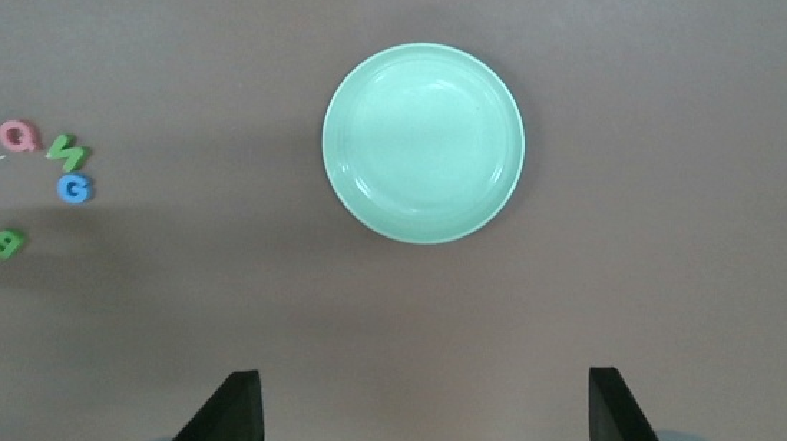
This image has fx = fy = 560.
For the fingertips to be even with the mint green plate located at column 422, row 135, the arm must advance 16.1 inches.
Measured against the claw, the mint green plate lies left.
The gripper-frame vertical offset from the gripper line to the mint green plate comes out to 2.2 inches up.
